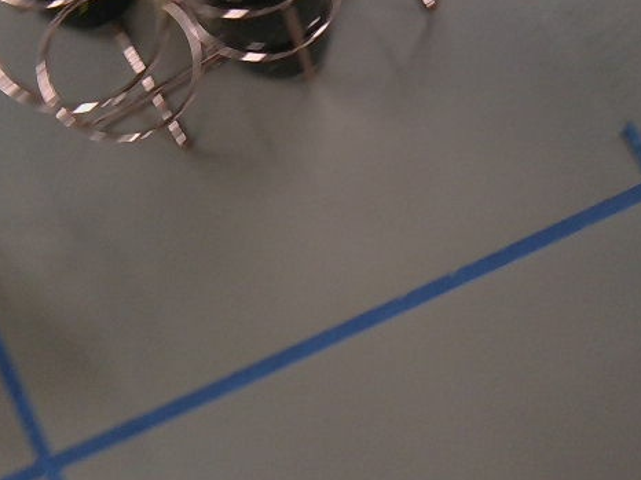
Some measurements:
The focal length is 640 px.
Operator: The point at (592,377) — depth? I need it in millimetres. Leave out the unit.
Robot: 370
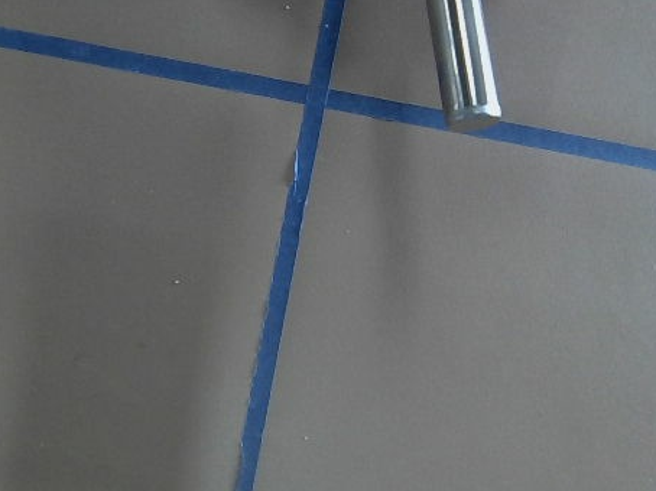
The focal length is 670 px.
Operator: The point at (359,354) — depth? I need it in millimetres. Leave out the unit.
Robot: 336
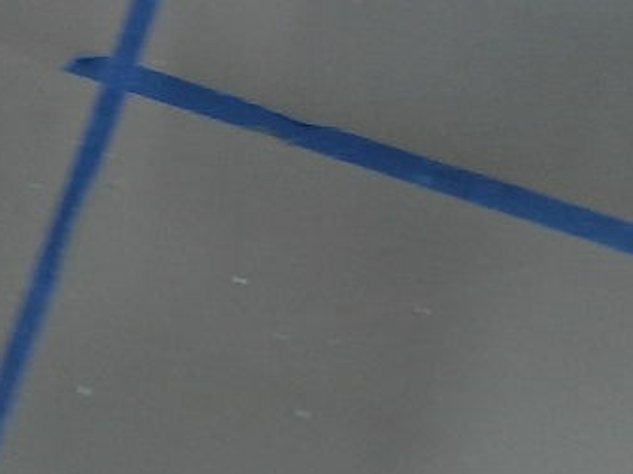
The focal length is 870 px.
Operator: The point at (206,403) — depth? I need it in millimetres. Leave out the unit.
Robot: 303
